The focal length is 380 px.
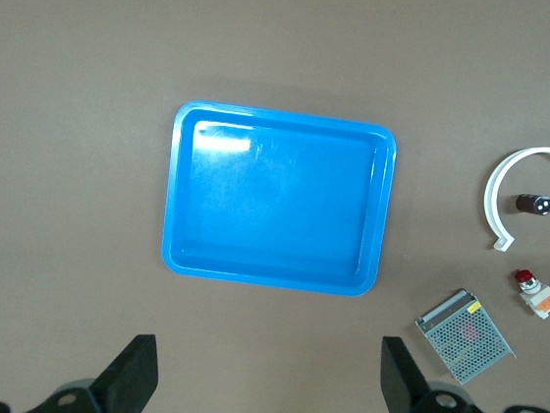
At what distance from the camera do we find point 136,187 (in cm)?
61.0

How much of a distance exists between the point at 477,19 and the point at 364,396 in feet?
2.091

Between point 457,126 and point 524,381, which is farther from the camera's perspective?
point 524,381

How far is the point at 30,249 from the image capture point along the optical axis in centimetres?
62.4

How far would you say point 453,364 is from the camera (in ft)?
1.957

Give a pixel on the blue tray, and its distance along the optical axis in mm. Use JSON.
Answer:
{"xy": [280, 208], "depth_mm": 606}

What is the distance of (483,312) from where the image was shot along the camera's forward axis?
57.7cm

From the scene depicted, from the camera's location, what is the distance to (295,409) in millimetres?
643

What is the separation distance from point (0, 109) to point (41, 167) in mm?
104

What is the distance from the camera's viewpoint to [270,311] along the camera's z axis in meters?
0.626

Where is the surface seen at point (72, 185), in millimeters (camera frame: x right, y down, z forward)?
(-319, -33, 611)

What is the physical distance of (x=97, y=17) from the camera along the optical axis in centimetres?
58.5

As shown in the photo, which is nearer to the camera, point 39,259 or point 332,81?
point 332,81

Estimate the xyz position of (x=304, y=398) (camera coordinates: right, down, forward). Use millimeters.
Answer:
(51, 328, 641)

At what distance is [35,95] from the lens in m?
0.598

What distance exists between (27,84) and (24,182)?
5.92 inches

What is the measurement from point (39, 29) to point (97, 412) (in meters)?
0.660

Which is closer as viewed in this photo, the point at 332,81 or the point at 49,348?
the point at 332,81
